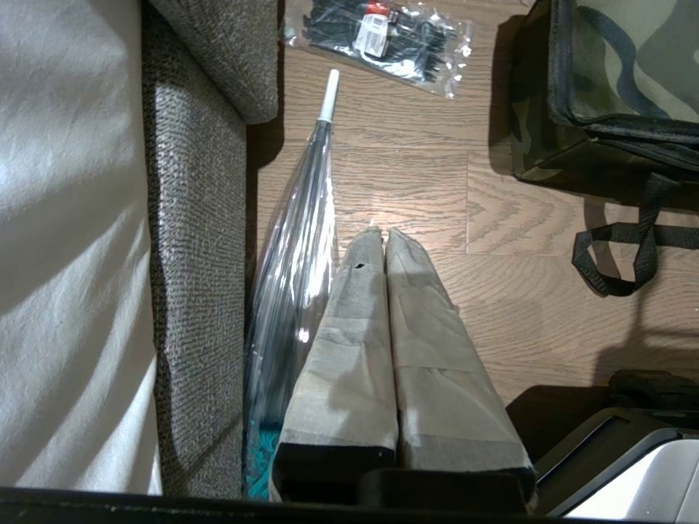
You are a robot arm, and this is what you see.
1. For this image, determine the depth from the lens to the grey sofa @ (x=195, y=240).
I'd estimate 32.4 centimetres.
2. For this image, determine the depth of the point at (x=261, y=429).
I'd estimate 51.2 centimetres.
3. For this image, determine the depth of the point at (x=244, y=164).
I'd estimate 47.4 centimetres.
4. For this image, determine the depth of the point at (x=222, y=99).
I'd estimate 38.3 centimetres.
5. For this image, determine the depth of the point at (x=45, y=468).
I'd estimate 17.2 centimetres.
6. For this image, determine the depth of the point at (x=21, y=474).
I'd estimate 15.9 centimetres.
